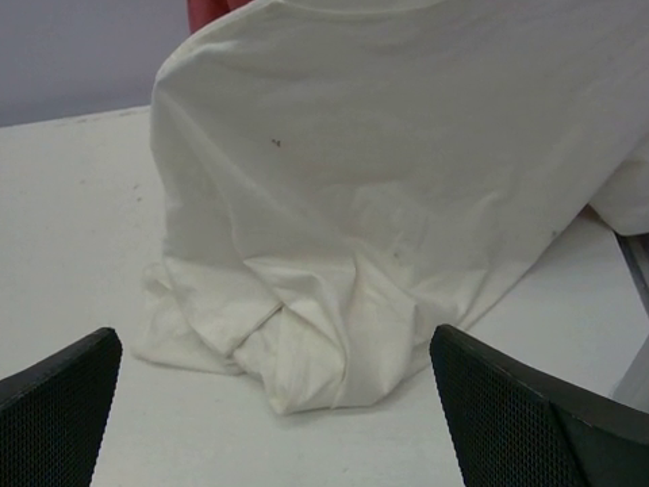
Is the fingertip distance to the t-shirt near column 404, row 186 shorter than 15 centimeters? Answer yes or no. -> no
